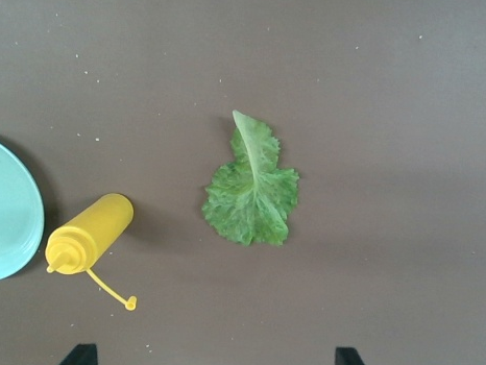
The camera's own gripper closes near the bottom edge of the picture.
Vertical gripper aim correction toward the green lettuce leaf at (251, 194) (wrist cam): up
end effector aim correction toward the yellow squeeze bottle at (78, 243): 14.1 centimetres to the left, then 0.5 centimetres up
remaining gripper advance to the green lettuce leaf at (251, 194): 32.9 centimetres
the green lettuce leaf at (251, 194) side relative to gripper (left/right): right
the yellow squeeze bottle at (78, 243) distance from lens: 36.9 centimetres
